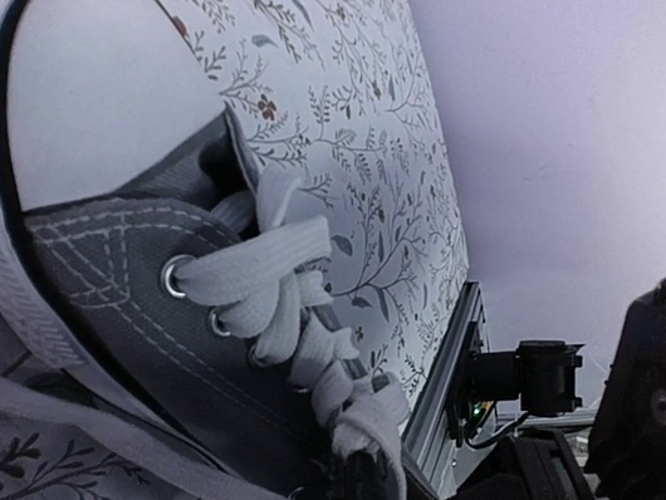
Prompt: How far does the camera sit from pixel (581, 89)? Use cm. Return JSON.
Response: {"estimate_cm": 52.3}

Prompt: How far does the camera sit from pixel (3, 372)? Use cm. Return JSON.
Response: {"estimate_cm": 8.1}

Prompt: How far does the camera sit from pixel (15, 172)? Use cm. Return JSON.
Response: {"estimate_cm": 6.2}

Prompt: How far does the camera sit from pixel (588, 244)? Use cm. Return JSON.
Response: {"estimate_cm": 60.7}

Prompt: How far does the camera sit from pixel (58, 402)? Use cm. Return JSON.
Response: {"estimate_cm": 9.0}

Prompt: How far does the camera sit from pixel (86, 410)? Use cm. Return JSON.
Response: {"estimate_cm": 9.6}

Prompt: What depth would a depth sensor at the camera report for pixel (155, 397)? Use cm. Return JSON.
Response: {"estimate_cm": 8.7}

